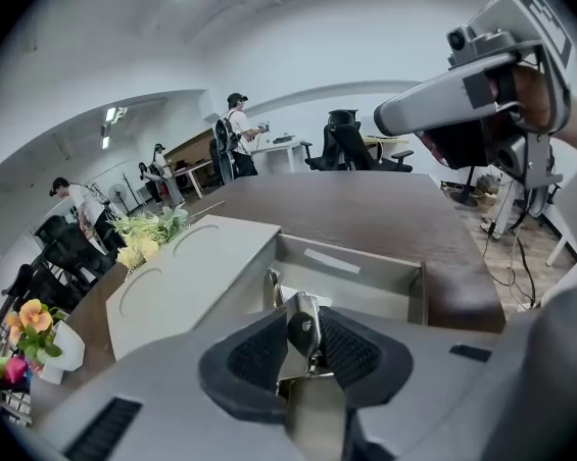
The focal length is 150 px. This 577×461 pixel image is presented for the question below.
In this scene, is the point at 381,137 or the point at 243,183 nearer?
the point at 243,183

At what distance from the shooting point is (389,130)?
7.7 centimetres

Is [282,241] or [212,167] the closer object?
[282,241]

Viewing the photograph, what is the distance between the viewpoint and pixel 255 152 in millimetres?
2324

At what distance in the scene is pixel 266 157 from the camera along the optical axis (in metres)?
2.664

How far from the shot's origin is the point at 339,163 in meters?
1.763

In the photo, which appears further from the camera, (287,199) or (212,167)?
(212,167)

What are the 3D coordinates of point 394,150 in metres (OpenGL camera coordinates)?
(1.430, 1.097, -1.672)

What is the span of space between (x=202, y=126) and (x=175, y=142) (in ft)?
3.810

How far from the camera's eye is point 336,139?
1.293 meters

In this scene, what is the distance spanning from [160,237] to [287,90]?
2565 millimetres

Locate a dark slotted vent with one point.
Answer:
[103,433]

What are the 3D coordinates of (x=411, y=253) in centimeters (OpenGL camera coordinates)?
(16.8, -3.3, -17.5)

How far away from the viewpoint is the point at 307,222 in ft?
0.950

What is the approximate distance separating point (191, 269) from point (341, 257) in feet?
0.576

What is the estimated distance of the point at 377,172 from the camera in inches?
17.55

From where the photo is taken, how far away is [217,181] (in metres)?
3.052

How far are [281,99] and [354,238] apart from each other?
105.50 inches
